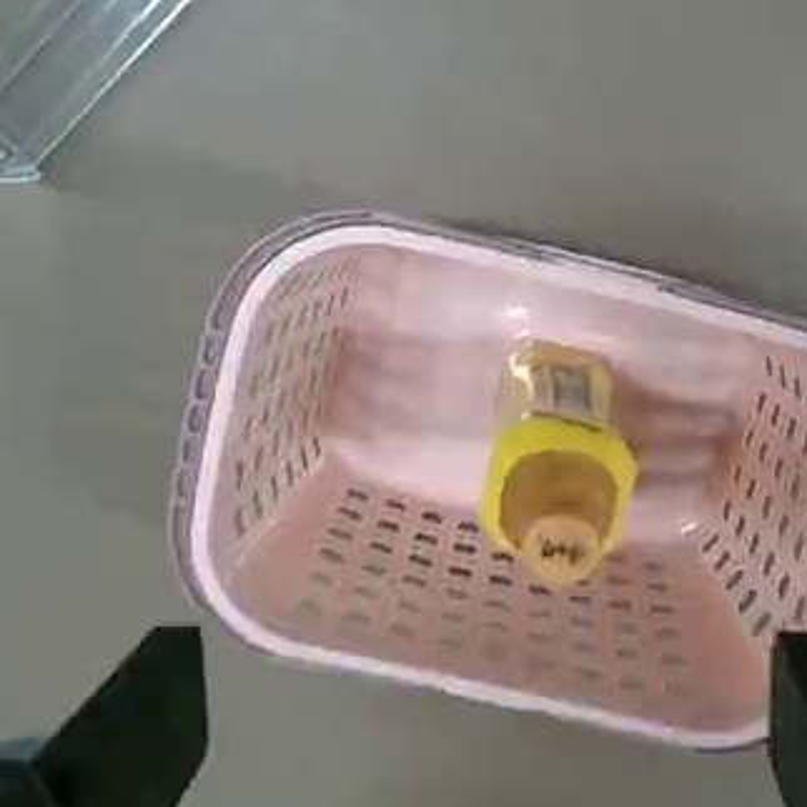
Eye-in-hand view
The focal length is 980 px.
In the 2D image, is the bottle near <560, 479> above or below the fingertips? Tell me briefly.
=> The bottle near <560, 479> appears above the fingertips in the 2D image.
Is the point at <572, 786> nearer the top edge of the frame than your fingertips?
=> No.
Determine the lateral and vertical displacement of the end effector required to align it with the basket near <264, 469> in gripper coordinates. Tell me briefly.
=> Go 13.0cm left and 5.4cm down.
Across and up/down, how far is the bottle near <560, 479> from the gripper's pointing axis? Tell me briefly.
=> Go 1.0cm right and 3.7cm down.
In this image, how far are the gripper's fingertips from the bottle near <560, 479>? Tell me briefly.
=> That's about 22.9cm.
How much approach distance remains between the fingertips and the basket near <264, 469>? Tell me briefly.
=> Approx. 29.8cm.
